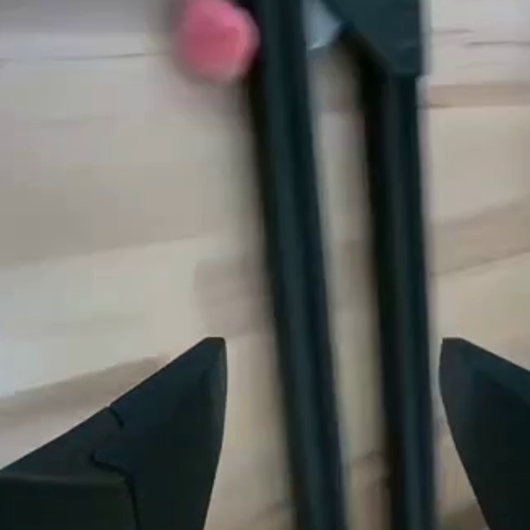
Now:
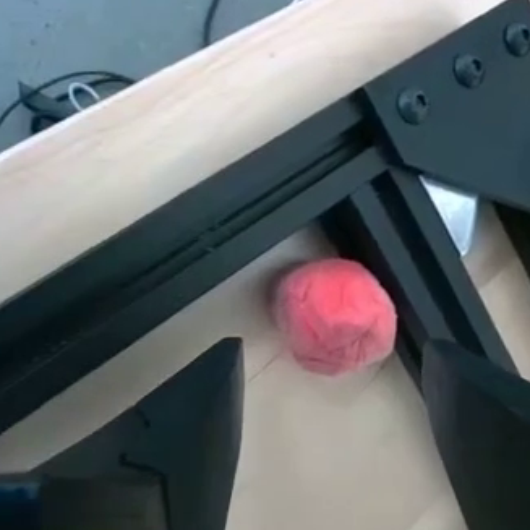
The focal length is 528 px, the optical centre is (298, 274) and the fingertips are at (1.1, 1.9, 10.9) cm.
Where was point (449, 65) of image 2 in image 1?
out of view
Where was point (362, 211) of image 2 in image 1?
out of view
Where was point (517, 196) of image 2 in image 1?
[369, 34]
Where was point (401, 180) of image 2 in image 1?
out of view
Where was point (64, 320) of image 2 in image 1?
out of view
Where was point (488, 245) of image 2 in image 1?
[343, 92]
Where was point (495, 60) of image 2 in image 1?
out of view
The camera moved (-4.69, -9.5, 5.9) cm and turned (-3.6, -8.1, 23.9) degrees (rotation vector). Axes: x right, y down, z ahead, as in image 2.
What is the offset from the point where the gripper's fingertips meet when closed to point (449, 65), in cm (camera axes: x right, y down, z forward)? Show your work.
Same point in image 1: out of view, so can't triangulate
Estimated depth ~ 13.1 cm
Right of the camera = (x - centre x) * depth / focal length = (449 - 298) * 13.1 / 528 = 3.7 cm
Down from the camera = (y - centre y) * depth / focal length = (65 - 274) * 13.1 / 528 = -5.2 cm
Offset = (right, down, depth) - fingertips = (3.7, -5.2, 13.1) - (1.1, 1.9, 10.9) = (2.6, -7.1, 2.2) cm
If I closed now, would that point be between the fingertips? no
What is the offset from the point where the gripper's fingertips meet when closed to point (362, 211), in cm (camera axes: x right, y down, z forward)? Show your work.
Same point in image 1: out of view, so can't triangulate
Estimated depth ~ 12.5 cm
Right of the camera = (x - centre x) * depth / focal length = (362 - 298) * 12.5 / 528 = 1.5 cm
Down from the camera = (y - centre y) * depth / focal length = (211 - 274) * 12.5 / 528 = -1.5 cm
Offset = (right, down, depth) - fingertips = (1.5, -1.5, 12.5) - (1.1, 1.9, 10.9) = (0.4, -3.4, 1.6) cm
If I closed now, would that point be between the fingertips? no
